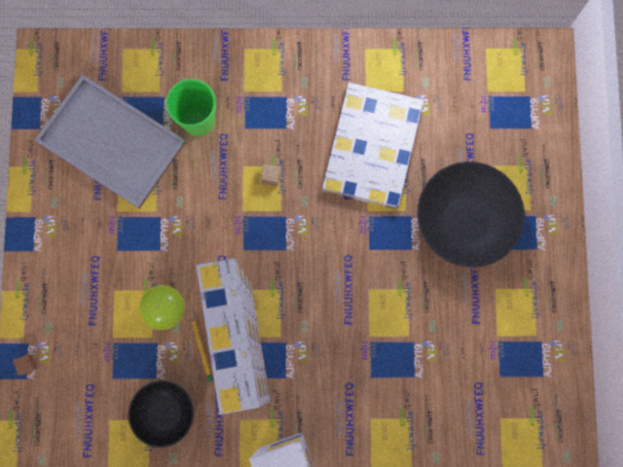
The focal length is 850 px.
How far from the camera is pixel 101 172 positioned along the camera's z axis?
152.0 cm

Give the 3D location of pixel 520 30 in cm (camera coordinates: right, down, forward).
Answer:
(38.4, -37.3, 156.6)

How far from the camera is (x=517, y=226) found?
1465mm

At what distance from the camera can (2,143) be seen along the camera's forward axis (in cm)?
250.3

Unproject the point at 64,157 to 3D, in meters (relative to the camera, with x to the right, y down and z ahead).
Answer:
(-0.435, -0.135, 1.513)

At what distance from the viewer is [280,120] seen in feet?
5.048

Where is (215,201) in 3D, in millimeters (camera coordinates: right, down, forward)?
(-169, -56, 1513)

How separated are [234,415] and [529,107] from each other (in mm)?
756

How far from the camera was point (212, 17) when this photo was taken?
8.423 feet

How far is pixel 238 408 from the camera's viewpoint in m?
1.154

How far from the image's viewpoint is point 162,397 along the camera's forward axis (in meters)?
1.452

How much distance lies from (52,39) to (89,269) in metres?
0.433

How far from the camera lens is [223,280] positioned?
118.3 centimetres

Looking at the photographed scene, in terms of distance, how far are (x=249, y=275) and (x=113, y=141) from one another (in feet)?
1.129

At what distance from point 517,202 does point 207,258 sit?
0.545 metres

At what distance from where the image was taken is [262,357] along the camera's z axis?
56.73 inches

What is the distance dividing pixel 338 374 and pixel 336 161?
370mm

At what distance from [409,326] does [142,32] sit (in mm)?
718
